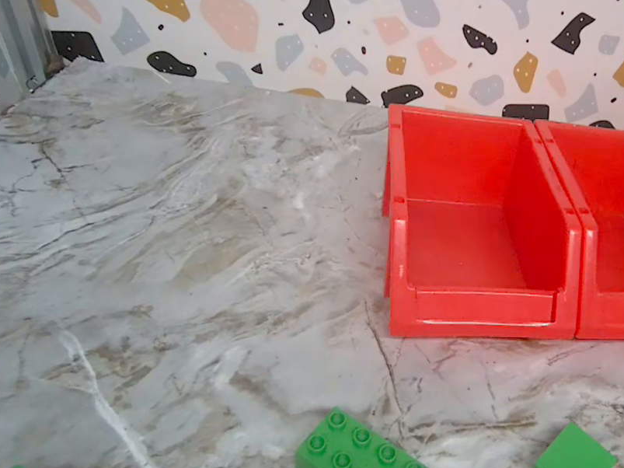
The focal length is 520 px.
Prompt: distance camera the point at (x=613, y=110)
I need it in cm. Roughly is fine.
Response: Approx. 56 centimetres

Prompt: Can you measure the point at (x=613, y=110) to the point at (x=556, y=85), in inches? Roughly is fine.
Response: Approx. 3 inches

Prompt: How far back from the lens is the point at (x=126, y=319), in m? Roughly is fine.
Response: Approx. 0.36 metres

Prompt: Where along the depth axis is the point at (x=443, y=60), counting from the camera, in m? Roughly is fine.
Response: Approx. 0.58 metres

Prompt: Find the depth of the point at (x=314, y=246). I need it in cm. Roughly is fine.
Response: Approx. 41 centimetres

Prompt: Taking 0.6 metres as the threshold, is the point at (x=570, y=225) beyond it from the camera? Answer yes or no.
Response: No

